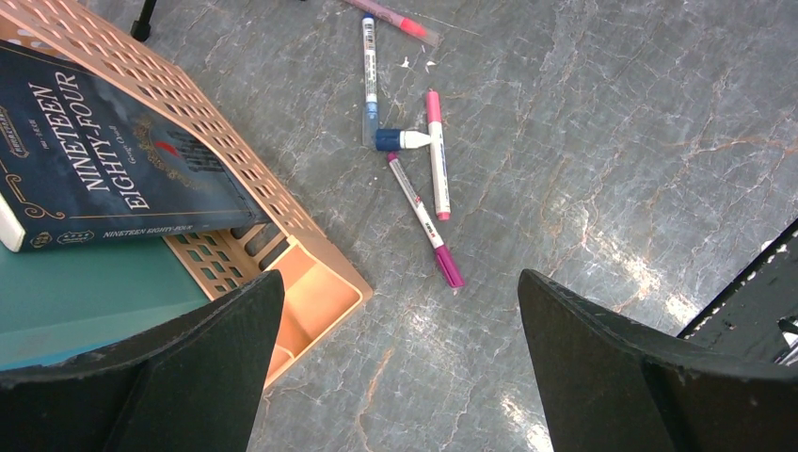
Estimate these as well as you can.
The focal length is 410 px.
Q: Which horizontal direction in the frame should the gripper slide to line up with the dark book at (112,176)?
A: left
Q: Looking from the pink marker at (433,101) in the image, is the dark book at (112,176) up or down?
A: down
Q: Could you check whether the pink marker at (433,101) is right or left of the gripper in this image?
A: right
